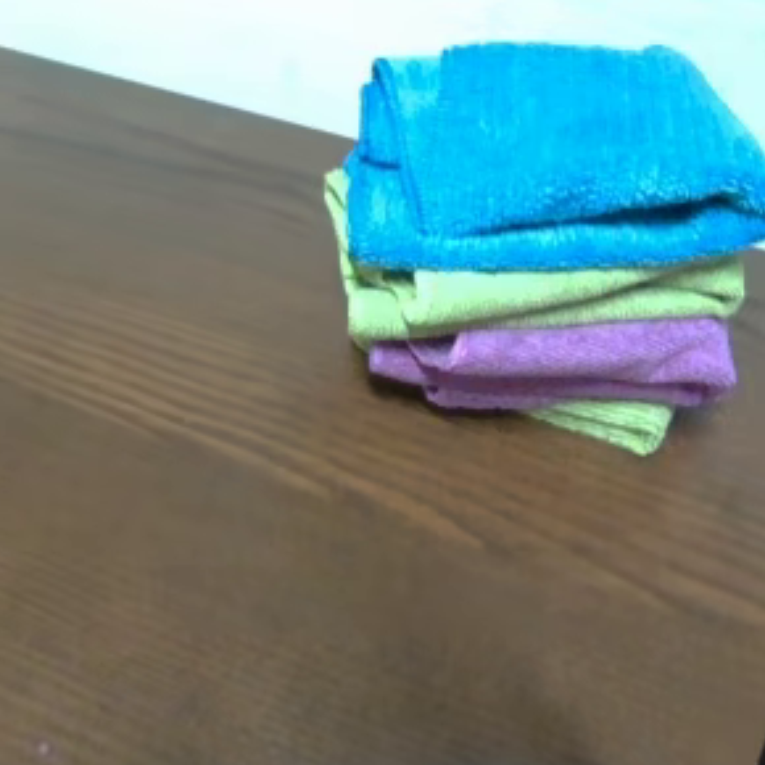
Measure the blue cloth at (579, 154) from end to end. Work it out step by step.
Actual span ≈ 16.1 cm
Edges: (346, 161), (760, 150)
Span in the image = sqrt((760 - 346)^2 + (161 - 150)^2) = 414 px
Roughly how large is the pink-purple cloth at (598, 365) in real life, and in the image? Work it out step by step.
Actual span ≈ 14.5 cm
Edges: (384, 377), (732, 359)
Span in the image = sqrt((732 - 384)^2 + (377 - 359)^2) = 348 px
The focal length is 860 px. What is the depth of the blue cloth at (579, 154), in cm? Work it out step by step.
Depth = focal length * actual span / span in the image = 860 * 16.1 / 414 = 33.4 cm
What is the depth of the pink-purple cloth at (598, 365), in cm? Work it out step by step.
Depth = focal length * actual span / span in the image = 860 * 14.5 / 348 = 35.8 cm
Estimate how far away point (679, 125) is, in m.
0.329
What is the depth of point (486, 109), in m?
0.346
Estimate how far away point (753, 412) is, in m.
0.424
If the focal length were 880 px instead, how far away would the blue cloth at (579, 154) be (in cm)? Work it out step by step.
Depth = focal length * actual span / span in the image = 880 * 16.1 / 414 = 34.2 cm
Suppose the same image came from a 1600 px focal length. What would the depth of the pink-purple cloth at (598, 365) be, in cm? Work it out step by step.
Depth = focal length * actual span / span in the image = 1600 * 14.5 / 348 = 66.7 cm
